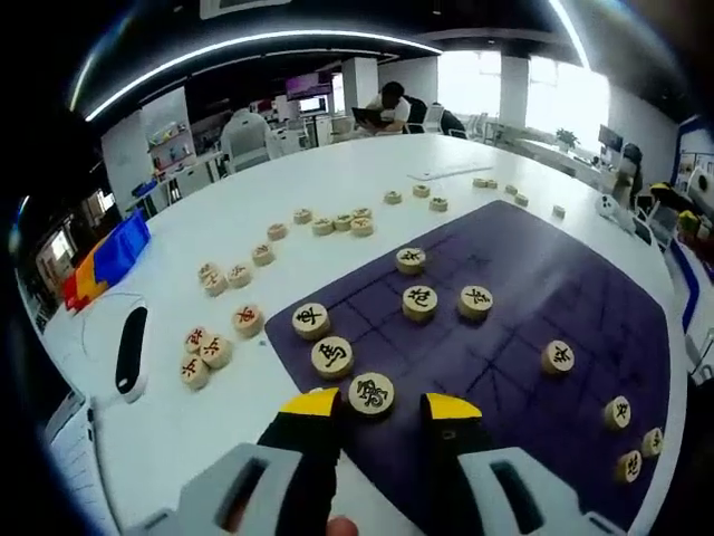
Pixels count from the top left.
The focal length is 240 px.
Q1. Work out whether the spot at (292, 251) or the spot at (401, 265) is the more distant one.
A: the spot at (292, 251)
B: the spot at (401, 265)
A1. A: the spot at (292, 251)

Q2. Camera distance of the spot at (248, 248)?
A: 265 millimeters
B: 140 millimeters
A2. A: 265 millimeters

Q3. Nearer to camera: the spot at (356, 286), or the spot at (222, 270)?
A: the spot at (222, 270)
B: the spot at (356, 286)
A3. B: the spot at (356, 286)

Q4. depth of the spot at (285, 230) relative to the spot at (347, 353), how much more
A: 133 millimeters
B: 84 millimeters
C: 211 millimeters
A4. A: 133 millimeters

